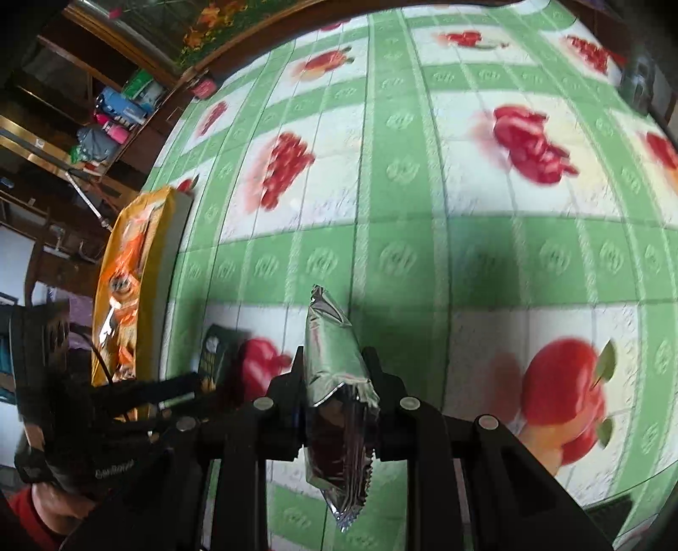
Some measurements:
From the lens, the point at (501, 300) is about 12.3 centimeters away.
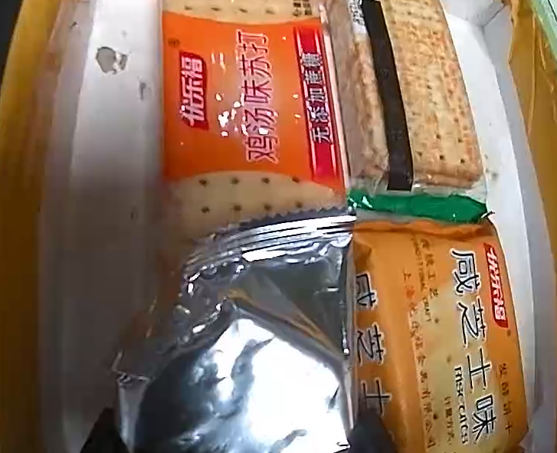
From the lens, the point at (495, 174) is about 18.5 centimeters away.
